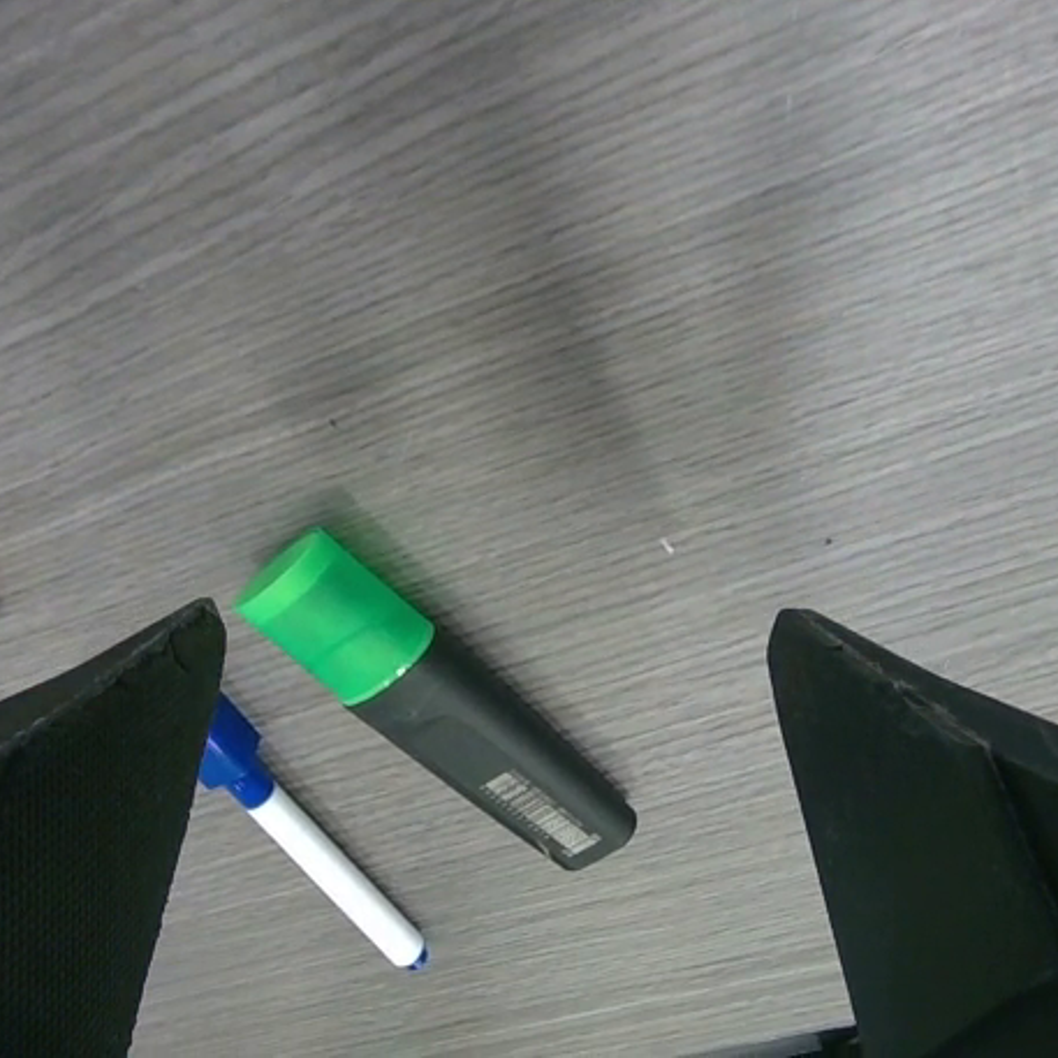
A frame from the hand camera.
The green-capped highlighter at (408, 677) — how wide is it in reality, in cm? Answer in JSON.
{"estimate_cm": 2.4}
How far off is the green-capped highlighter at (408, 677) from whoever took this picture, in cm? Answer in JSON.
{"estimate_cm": 18.5}
